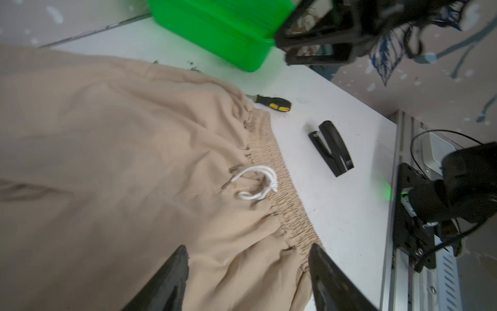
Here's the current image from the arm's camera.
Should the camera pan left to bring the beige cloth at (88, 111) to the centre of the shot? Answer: yes
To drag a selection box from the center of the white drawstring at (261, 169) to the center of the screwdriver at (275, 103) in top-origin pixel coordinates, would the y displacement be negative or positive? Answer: negative
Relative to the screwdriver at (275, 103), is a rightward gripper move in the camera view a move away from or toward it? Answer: toward
